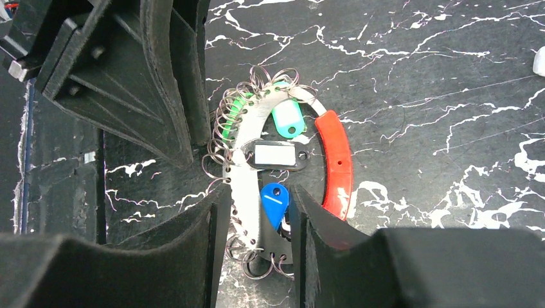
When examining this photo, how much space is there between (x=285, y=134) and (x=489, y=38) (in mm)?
184

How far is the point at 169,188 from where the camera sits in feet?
0.72

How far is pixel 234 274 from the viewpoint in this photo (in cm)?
19.6

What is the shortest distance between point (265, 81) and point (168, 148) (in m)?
0.10

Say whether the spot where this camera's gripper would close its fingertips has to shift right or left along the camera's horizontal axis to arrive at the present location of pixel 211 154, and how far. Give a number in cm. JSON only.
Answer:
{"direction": "left", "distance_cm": 4.1}

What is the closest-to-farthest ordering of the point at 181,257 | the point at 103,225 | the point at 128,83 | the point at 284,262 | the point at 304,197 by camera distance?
the point at 181,257 < the point at 304,197 < the point at 128,83 < the point at 284,262 < the point at 103,225

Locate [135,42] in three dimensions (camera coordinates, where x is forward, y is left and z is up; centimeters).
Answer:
(13.0, 6.4, 5.4)

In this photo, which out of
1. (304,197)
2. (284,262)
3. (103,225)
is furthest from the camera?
(103,225)

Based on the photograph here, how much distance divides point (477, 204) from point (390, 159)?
6.5cm

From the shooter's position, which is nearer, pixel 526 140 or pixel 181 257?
pixel 181 257

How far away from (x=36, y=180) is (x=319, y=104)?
24.6 cm

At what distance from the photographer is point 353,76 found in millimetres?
228

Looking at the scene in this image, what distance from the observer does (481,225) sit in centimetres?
18.7

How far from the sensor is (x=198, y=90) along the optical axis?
17.3 cm

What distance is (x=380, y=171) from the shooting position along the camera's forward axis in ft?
0.67

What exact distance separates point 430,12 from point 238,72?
0.565 feet

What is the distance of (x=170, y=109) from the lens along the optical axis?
15.2 centimetres

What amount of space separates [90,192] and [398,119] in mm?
255

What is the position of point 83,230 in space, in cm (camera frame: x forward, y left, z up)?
(22.1, 15.2, -5.9)

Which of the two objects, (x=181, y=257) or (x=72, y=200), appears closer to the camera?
(x=181, y=257)

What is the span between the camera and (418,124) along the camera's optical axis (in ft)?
0.69

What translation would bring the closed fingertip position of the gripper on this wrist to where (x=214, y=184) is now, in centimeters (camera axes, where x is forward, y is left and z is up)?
(6.6, 3.7, -0.4)

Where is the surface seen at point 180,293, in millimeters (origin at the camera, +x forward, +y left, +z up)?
(68, 23, -34)

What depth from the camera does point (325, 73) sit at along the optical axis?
23.1 cm

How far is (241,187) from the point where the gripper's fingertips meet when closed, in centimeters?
5.7

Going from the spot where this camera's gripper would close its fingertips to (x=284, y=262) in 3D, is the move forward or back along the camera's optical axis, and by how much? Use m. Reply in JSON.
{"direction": "forward", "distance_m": 0.044}

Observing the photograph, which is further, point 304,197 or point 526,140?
point 526,140
